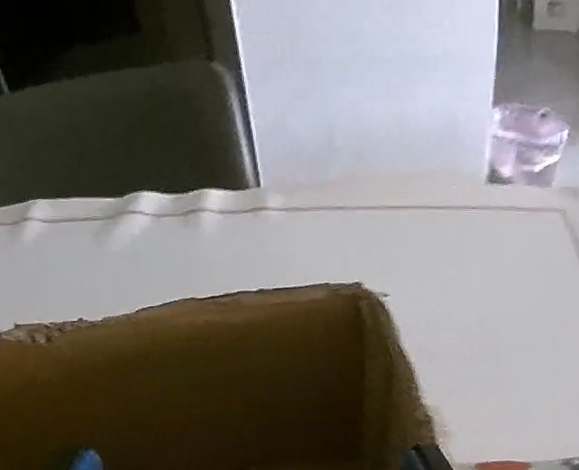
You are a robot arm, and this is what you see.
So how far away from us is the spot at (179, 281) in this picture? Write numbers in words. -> Forty-six centimetres
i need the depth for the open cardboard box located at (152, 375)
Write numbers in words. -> Twenty-three centimetres
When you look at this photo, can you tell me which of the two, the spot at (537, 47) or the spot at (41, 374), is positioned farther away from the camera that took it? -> The spot at (537, 47)
